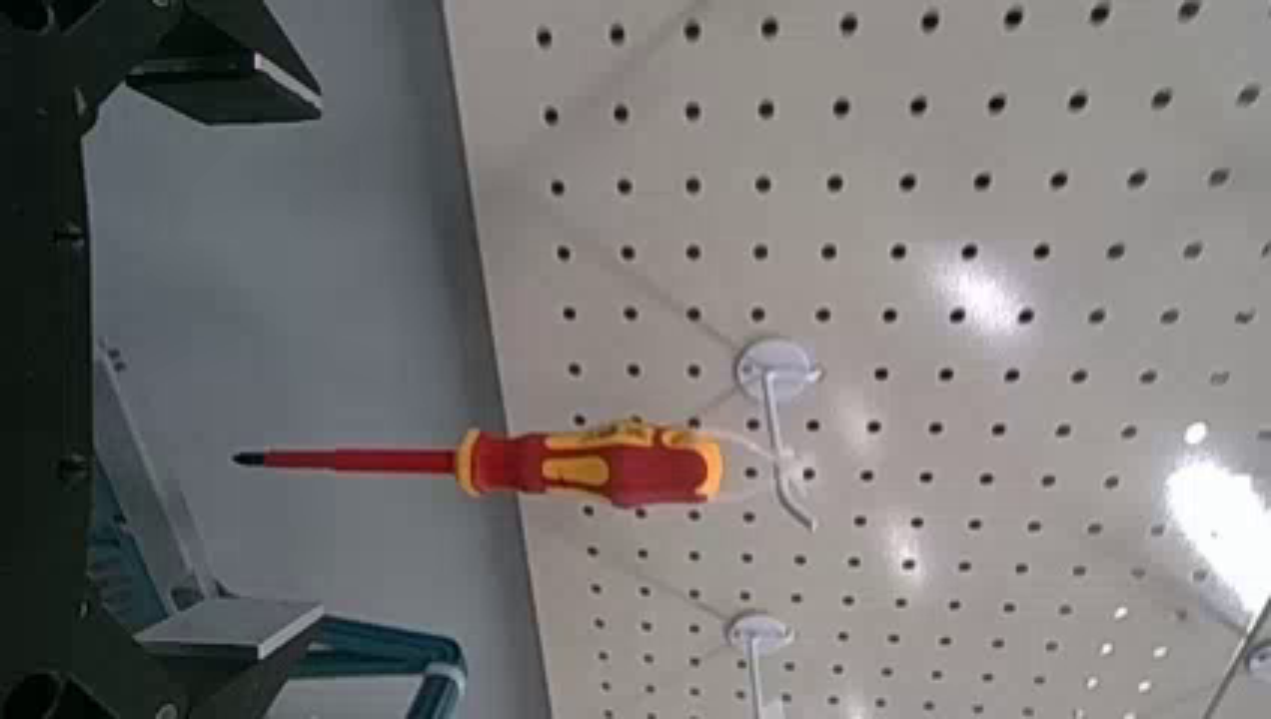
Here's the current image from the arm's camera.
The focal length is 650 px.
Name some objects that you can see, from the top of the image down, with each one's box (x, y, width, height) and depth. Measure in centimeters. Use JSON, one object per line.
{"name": "white pegboard", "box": [450, 0, 821, 719], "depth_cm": 26.8}
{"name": "white pegboard hook", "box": [737, 339, 87, 191], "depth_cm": 29.6}
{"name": "white pegboard hook", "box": [725, 611, 69, 108], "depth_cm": 38.1}

